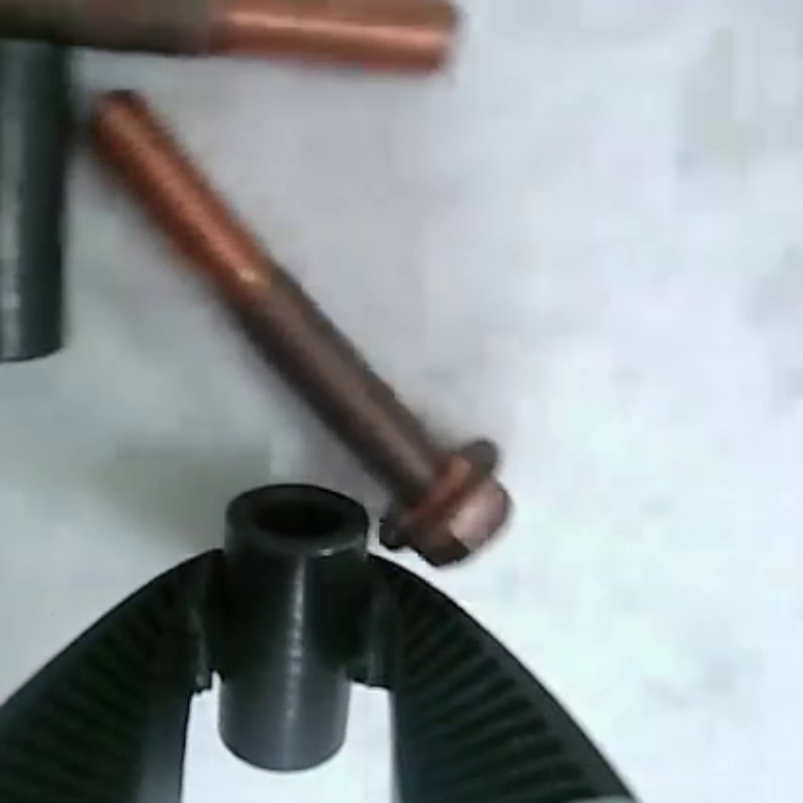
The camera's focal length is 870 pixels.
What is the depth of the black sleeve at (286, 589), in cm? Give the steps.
Real size ≈ 4.0 cm
Edges: (278, 484), (301, 768)
Apparent size = √((301 − 278)² + (768 − 484)²) = 285 px
Depth = focal length × real size / apparent size = 870 × 4.0 / 285 = 12.2 cm
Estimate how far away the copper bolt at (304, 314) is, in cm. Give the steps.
Real size ≈ 7.1 cm
Edges: (153, 110), (478, 548)
Apparent size = √((478 − 153)² + (548 − 110)²) = 545 px
Depth = focal length × real size / apparent size = 870 × 7.1 / 545 = 11.3 cm
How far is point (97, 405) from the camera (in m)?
0.12
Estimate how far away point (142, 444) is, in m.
0.12
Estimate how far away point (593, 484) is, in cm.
13.2
